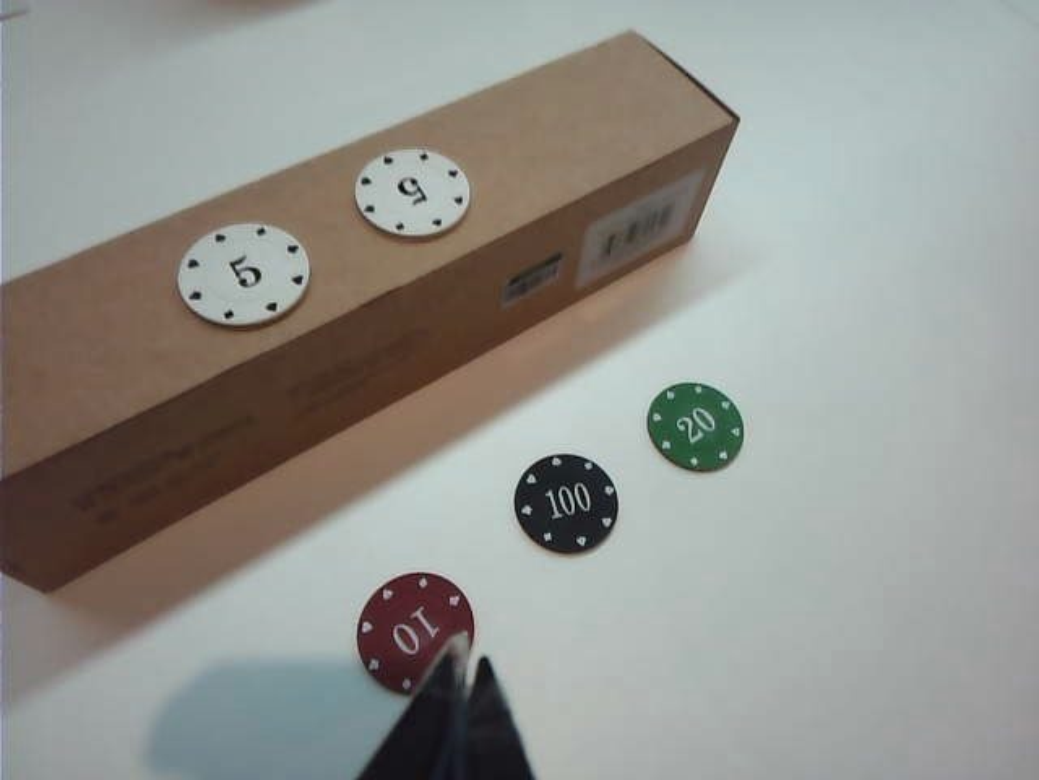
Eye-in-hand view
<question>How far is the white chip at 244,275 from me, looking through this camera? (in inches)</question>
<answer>approx. 8.9 in</answer>
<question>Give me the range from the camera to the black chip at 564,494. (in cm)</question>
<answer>approx. 27.4 cm</answer>
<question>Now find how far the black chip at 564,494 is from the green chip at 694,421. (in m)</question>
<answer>approx. 0.062 m</answer>
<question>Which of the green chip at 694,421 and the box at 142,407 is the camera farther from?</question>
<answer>the green chip</answer>
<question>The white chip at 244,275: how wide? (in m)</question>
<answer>approx. 0.038 m</answer>
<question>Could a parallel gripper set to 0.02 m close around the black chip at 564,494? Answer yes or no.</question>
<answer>no</answer>
